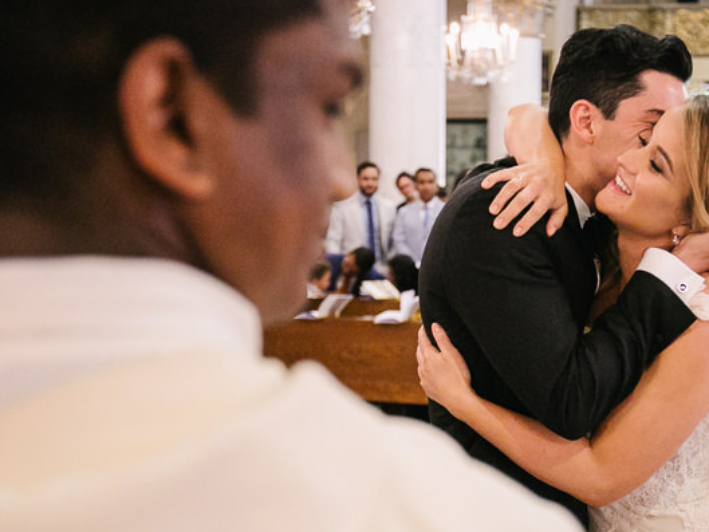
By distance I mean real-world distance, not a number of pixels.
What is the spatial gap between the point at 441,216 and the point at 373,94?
6.99m

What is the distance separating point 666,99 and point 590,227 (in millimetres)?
317

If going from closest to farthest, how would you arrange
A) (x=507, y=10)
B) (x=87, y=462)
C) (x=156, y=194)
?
(x=87, y=462)
(x=156, y=194)
(x=507, y=10)

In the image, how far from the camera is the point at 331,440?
0.52 m

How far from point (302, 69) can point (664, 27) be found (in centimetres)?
1941

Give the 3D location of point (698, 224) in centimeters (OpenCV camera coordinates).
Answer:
(65, -8, 191)

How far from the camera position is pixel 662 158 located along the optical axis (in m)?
1.96

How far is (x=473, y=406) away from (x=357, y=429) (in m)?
1.41

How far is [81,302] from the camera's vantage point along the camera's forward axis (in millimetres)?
552

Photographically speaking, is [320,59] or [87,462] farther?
[320,59]

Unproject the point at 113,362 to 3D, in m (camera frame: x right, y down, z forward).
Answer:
(-0.12, 0.05, 0.54)

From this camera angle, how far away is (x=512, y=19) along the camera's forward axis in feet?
45.7

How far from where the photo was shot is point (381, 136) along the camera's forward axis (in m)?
9.17

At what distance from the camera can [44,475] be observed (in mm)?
517

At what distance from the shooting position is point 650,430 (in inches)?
71.2

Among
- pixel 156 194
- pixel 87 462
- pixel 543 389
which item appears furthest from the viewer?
pixel 543 389

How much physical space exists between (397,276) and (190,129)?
6.08m

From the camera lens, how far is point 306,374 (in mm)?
539

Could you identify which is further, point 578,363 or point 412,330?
point 412,330

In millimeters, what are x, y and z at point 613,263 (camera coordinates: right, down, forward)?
(560, -6, 2211)

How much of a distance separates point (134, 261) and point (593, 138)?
1.77 meters

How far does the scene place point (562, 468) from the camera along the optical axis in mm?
1855
